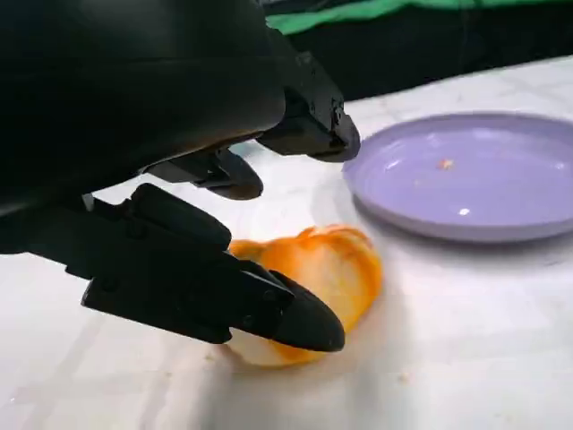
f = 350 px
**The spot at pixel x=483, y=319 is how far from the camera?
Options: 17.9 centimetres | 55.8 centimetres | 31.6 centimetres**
17.9 centimetres

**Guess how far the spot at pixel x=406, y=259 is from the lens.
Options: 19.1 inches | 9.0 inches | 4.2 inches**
9.0 inches

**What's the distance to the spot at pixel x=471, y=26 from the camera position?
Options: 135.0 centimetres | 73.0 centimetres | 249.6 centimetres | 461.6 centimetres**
73.0 centimetres

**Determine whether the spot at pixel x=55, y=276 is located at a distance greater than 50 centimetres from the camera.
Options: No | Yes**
No

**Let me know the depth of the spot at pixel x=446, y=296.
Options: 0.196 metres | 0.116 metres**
0.196 metres

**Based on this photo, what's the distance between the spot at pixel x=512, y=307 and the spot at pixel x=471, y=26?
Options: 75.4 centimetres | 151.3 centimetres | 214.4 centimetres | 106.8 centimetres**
75.4 centimetres

